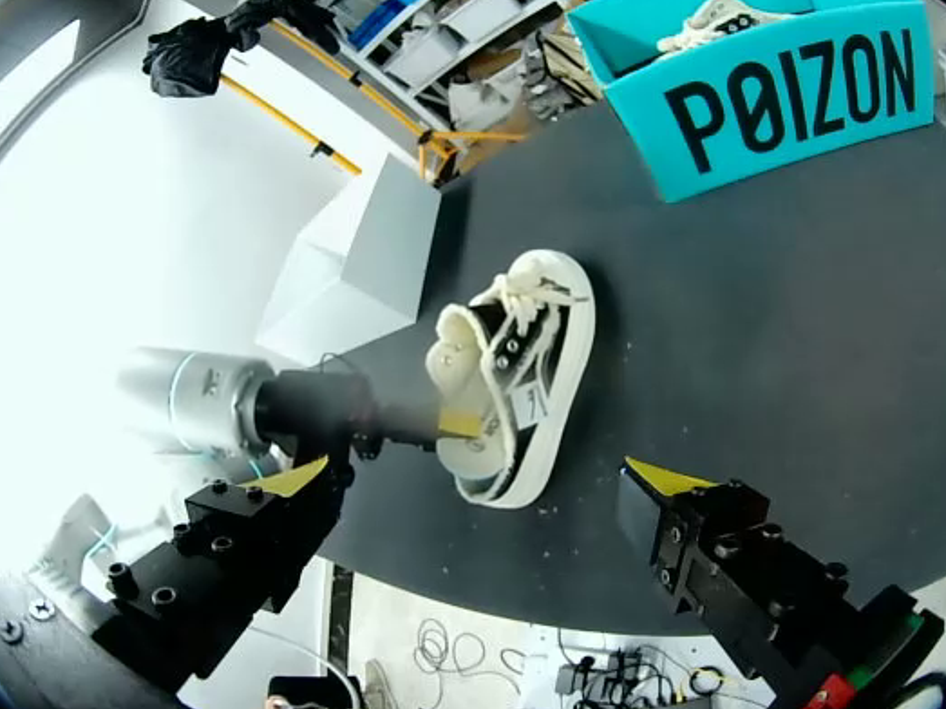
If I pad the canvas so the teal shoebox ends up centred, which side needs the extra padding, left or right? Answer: right
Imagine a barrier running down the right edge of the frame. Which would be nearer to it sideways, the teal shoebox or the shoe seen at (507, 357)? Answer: the teal shoebox
